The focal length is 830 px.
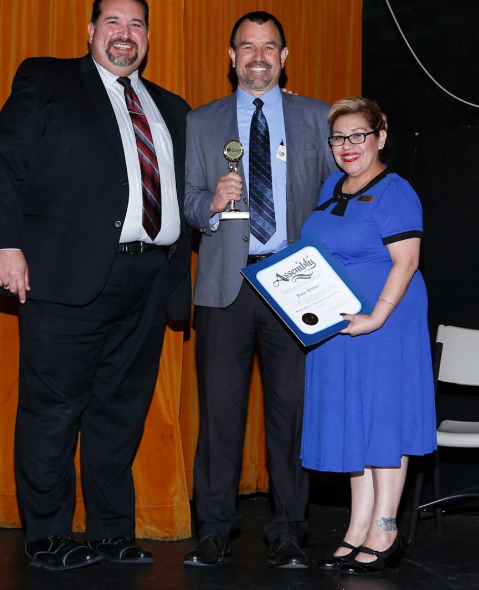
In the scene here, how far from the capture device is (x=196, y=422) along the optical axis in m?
4.32

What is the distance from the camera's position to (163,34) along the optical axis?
3.87 meters

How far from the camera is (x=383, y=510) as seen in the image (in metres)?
3.06

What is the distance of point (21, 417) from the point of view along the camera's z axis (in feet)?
10.3

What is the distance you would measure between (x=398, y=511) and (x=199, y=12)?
278 centimetres

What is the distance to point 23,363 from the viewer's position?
316 cm

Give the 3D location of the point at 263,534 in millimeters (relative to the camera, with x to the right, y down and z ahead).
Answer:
(109, 1073, 3739)

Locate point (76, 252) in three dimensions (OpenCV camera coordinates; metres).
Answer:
(-0.61, -0.16, 3.08)

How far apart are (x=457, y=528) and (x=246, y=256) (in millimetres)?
1778

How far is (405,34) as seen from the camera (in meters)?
4.74

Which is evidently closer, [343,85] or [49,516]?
[49,516]

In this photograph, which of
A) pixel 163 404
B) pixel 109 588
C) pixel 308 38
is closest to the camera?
pixel 109 588

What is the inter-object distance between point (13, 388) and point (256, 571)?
136cm

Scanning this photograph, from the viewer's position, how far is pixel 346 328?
2971 mm

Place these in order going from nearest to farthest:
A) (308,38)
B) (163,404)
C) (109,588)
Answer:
(109,588), (163,404), (308,38)

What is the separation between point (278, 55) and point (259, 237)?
74 cm

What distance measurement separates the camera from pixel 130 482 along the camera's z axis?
3392mm

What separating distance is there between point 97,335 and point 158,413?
0.73 metres

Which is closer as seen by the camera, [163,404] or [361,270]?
[361,270]

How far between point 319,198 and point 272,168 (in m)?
0.22

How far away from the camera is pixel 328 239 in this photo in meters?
3.08

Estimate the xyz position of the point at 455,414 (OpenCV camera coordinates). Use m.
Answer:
(1.15, 0.63, 4.43)

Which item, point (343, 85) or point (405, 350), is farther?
point (343, 85)
